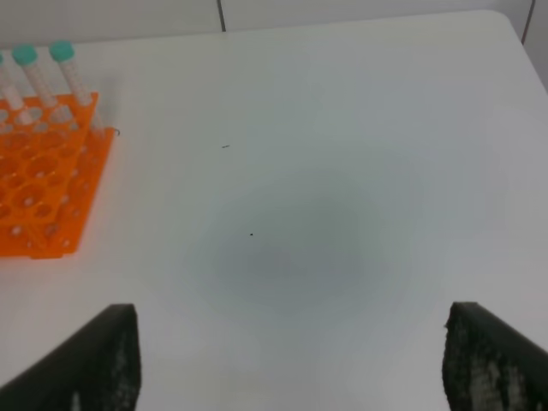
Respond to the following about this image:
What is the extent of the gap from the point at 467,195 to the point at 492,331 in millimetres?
405

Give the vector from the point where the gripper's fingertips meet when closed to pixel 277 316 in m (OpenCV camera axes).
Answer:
(-0.001, 0.058, 0.298)

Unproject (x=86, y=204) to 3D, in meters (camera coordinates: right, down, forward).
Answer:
(-0.181, -0.002, 0.503)

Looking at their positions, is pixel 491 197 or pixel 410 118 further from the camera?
pixel 410 118

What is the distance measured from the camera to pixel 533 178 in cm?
49.3

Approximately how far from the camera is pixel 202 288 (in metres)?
0.44

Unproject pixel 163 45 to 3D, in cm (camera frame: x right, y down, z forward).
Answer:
(-14.8, -21.1, 69.1)

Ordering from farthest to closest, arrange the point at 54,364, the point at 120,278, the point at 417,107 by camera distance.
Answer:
the point at 417,107 > the point at 120,278 > the point at 54,364

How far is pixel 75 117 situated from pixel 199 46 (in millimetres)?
228

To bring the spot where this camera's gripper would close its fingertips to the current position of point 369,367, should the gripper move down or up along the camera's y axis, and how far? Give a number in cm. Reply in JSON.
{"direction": "down", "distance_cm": 8.8}

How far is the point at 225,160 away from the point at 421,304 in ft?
0.80

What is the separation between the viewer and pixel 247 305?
1.399 feet

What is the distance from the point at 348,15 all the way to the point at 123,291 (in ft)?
1.52

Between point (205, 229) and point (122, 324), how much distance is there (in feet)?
1.20

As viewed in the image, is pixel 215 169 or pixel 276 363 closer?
pixel 276 363

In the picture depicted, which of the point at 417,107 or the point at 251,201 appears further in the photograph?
the point at 417,107

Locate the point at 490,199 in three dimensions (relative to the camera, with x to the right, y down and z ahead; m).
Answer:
(0.195, -0.007, 0.480)

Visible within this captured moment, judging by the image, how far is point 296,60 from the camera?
64.7 centimetres

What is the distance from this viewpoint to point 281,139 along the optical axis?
0.56 meters

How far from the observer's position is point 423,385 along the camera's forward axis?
14.70 inches

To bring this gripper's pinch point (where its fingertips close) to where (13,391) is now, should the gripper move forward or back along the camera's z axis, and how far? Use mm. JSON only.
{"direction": "back", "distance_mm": 38}

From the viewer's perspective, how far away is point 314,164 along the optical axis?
526 mm

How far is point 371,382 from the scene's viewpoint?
378 mm

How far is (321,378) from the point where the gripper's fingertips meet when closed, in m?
0.28

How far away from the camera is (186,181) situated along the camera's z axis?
0.53 m

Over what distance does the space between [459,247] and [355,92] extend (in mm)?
234

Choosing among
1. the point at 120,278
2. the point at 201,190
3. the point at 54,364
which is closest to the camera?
the point at 54,364
